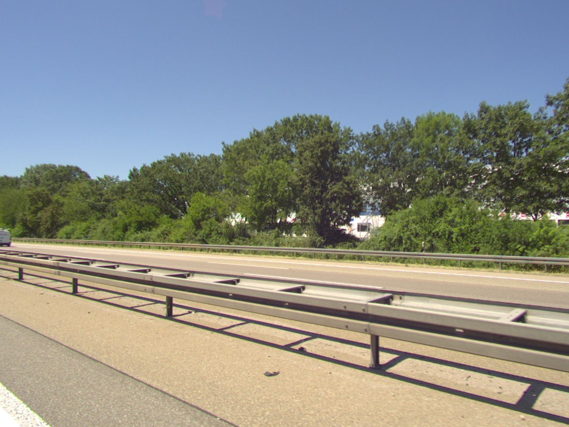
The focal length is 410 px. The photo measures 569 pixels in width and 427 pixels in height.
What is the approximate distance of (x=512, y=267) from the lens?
68.8 feet

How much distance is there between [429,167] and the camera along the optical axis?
44138 millimetres

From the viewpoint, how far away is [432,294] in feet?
33.6

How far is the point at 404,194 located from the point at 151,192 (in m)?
42.3

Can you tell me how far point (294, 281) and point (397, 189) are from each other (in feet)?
101

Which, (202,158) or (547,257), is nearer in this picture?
(547,257)

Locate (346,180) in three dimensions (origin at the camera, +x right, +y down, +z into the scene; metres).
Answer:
(4.55, -2.32, 30.37)

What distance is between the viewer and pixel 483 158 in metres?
37.8

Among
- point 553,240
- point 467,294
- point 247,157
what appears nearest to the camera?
point 467,294

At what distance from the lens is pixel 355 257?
2779 cm

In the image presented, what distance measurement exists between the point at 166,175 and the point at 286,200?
29618mm

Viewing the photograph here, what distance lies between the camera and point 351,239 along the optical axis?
105 feet

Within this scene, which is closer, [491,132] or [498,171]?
[491,132]

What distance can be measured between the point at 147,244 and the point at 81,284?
39.5 meters

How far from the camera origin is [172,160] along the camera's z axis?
6649 centimetres

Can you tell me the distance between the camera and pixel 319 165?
30.4 m

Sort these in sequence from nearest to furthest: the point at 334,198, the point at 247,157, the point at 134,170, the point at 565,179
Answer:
1. the point at 334,198
2. the point at 565,179
3. the point at 247,157
4. the point at 134,170

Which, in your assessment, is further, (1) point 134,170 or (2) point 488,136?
(1) point 134,170

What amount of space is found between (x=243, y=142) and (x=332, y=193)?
96.1ft

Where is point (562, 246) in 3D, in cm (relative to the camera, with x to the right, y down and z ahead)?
(1391, 160, 2023)

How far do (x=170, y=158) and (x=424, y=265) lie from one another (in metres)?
52.8

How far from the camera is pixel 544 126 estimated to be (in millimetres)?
33324

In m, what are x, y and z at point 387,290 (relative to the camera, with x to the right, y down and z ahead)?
(2.81, 2.04, 11.20)
